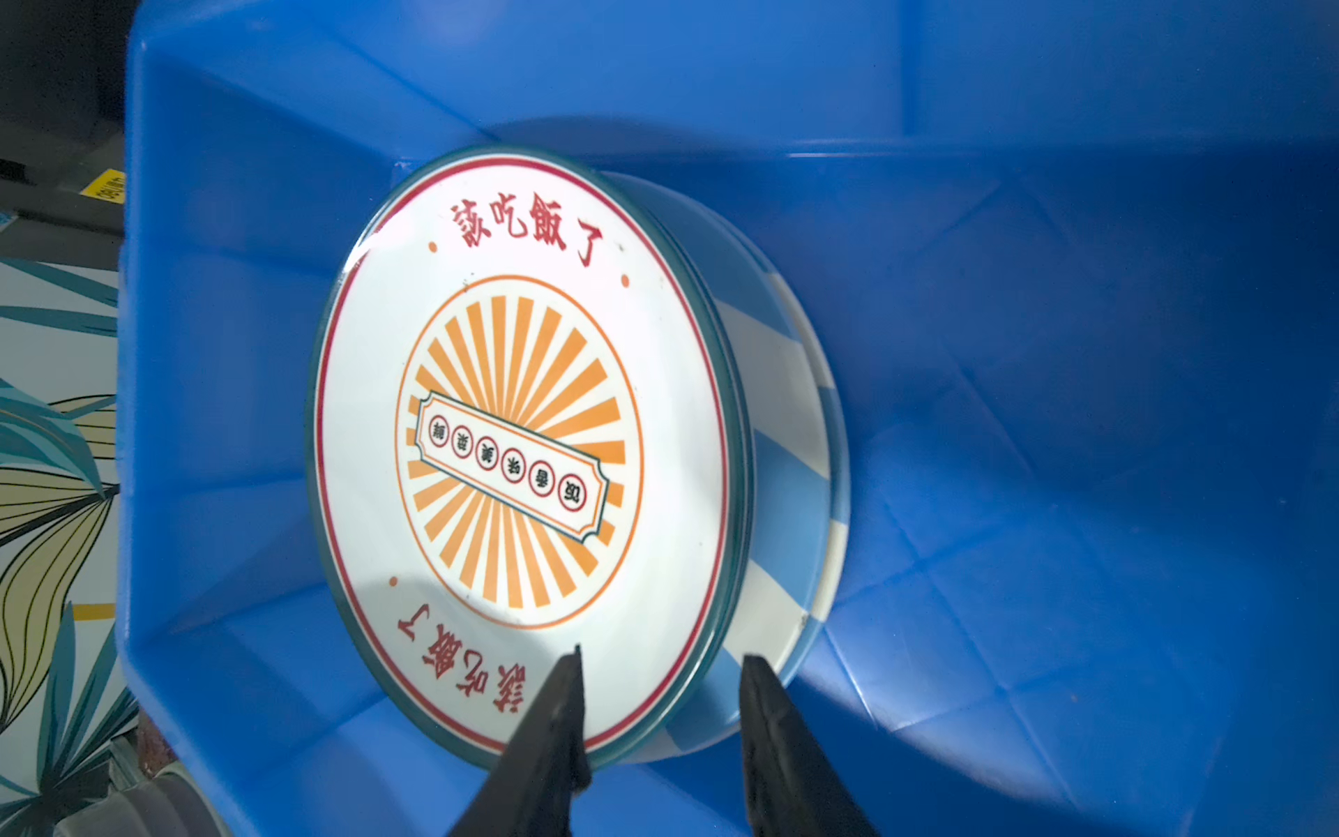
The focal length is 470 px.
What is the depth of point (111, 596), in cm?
51.1
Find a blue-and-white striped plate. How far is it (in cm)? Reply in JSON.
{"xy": [790, 471], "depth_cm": 13.6}
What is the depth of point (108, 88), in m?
0.177
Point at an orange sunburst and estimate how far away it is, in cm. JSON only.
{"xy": [515, 434], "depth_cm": 17.9}
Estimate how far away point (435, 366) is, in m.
0.197
